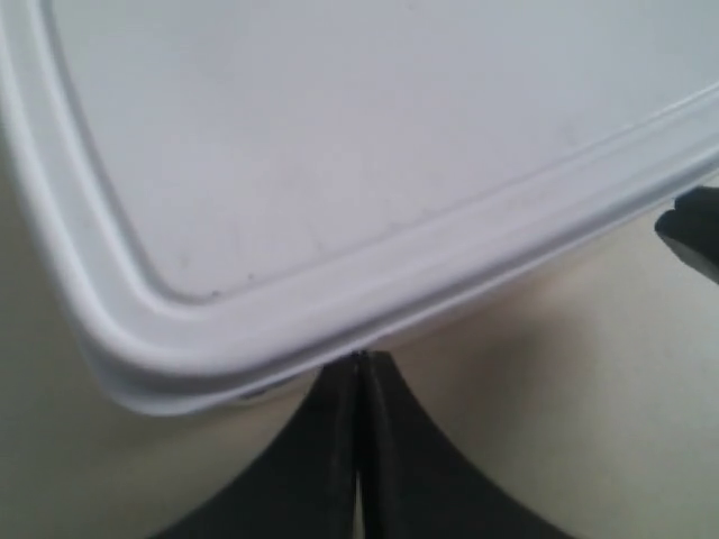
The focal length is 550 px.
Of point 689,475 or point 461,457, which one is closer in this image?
point 461,457

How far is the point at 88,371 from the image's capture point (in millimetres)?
152

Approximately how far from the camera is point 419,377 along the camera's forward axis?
0.516 feet

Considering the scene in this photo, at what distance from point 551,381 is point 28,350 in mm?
146

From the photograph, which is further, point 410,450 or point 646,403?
point 646,403

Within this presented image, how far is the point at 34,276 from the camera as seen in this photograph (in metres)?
0.16

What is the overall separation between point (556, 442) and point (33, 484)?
136 mm

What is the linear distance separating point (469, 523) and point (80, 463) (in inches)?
4.66

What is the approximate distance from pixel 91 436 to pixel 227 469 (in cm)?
3.6

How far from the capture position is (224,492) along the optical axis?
6.7 centimetres

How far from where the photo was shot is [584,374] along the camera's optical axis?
0.16m

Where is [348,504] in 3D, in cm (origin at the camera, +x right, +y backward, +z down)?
(-0.1, -6.7, 3.1)

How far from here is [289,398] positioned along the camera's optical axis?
152 mm

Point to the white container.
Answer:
[372, 146]

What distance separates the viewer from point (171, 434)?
0.15 m

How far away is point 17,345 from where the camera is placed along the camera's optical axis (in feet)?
0.50

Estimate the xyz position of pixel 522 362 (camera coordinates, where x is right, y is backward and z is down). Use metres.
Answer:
(0.048, -0.161, 0.034)
